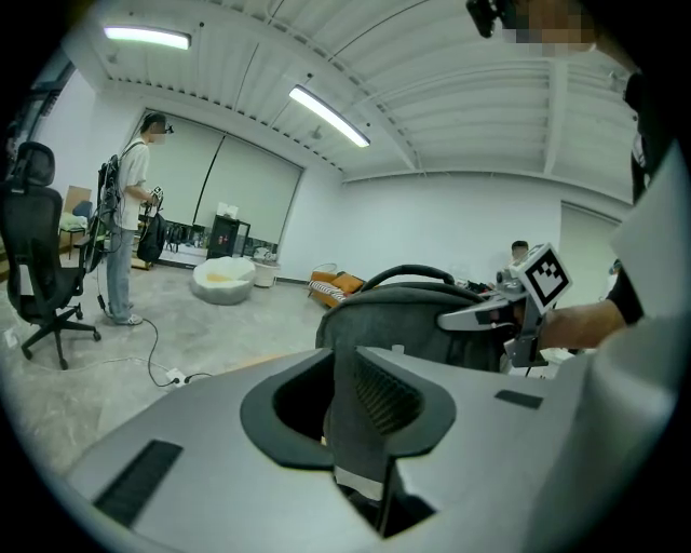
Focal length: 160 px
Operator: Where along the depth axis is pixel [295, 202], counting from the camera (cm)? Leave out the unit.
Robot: 299.0
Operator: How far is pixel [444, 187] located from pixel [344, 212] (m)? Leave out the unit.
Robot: 1.956
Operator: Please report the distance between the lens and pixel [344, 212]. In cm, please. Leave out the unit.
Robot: 331.0
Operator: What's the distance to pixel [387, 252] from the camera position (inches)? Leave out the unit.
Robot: 98.4
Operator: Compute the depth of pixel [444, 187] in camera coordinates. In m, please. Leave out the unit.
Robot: 1.941
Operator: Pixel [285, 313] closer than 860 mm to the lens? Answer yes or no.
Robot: no
